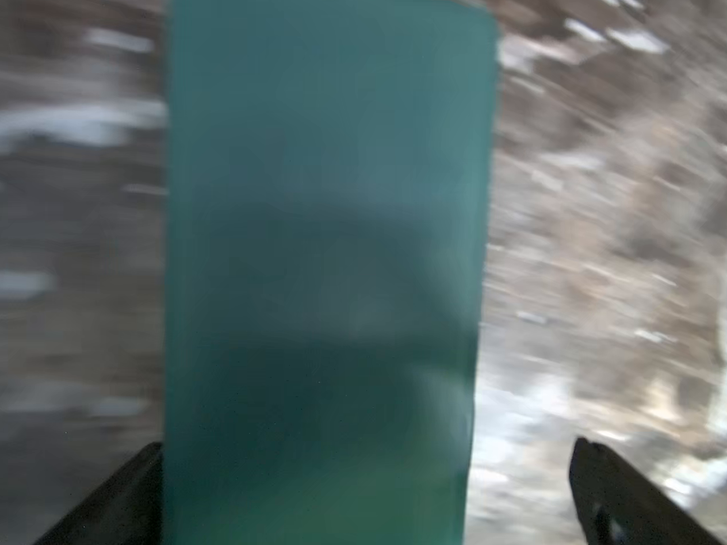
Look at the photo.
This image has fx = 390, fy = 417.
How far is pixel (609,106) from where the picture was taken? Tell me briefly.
Maybe 12.2 centimeters.

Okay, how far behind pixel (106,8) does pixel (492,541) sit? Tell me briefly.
Something like 4.7 centimeters.

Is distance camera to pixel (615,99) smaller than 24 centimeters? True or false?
True

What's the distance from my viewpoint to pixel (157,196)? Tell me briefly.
9.6 centimeters, roughly.

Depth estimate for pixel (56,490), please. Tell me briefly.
10.2 centimeters, roughly.

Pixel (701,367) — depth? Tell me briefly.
14.9 centimeters.

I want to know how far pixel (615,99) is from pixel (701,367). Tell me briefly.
Best guess: 10.7 centimeters.

